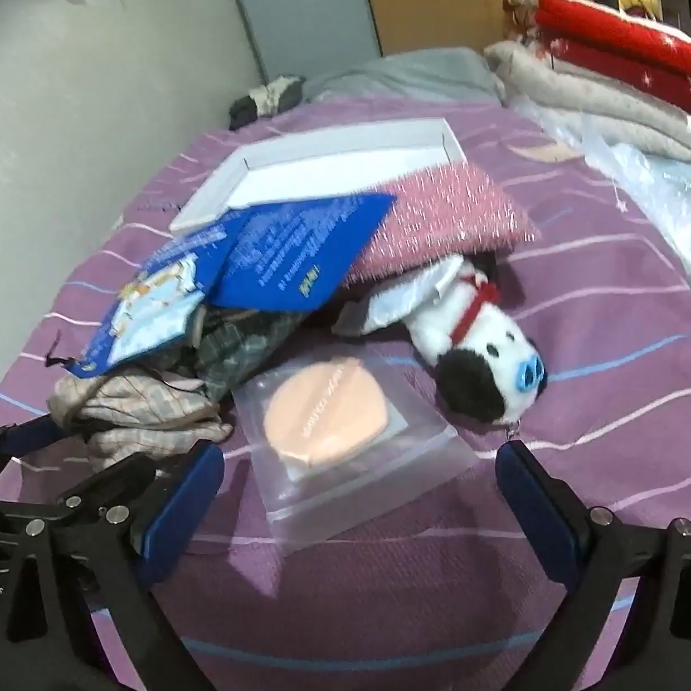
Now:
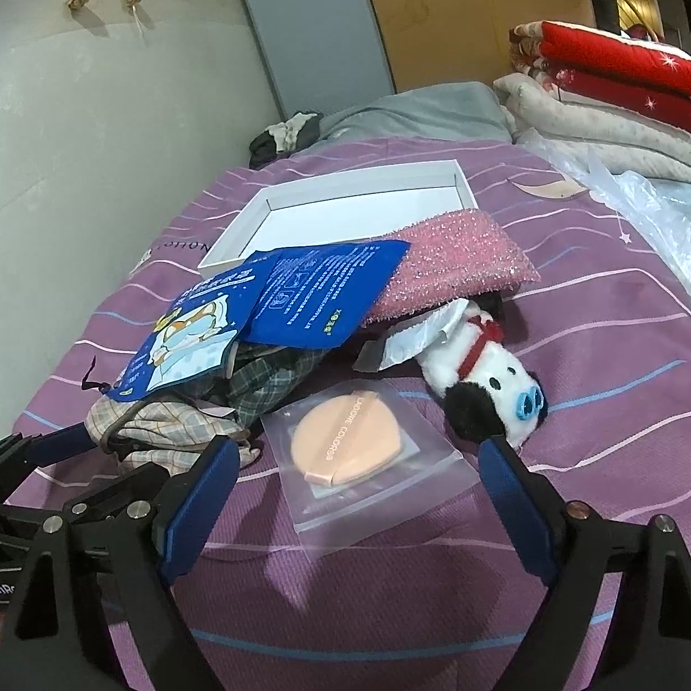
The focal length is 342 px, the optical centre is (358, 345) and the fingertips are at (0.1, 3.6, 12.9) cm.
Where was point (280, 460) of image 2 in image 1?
[252, 438]
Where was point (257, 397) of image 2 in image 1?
[227, 367]
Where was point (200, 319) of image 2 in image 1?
[166, 282]
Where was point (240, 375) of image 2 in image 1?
[208, 343]
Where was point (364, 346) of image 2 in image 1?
[345, 307]
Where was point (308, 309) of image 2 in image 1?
[284, 268]
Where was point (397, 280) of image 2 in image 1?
[383, 234]
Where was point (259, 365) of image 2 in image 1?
[229, 331]
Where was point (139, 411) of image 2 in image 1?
[101, 388]
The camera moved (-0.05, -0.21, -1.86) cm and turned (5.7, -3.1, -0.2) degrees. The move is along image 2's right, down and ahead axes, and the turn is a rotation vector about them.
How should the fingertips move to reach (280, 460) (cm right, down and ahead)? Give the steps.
In image 1: (252, 438)
Lens distortion: too large to triangulate
Depth ≈ 14.9 cm
Right of the camera ≈ -3.6 cm
Down from the camera ≈ 5.3 cm
From the fingertips = (right, down, depth) − fingertips = (-3.6, 5.3, 14.9) − (0.1, 3.6, 12.9) = (-3.7, 1.7, 2.0) cm
Between the fingers? no
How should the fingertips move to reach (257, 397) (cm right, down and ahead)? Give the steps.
In image 1: (227, 367)
Lens distortion: too large to triangulate
Depth ≈ 16.5 cm
Right of the camera ≈ -5.0 cm
Down from the camera ≈ 2.6 cm
From the fingertips = (right, down, depth) − fingertips = (-5.0, 2.6, 16.5) − (0.1, 3.6, 12.9) = (-5.1, -1.0, 3.6) cm
Between the fingers? no
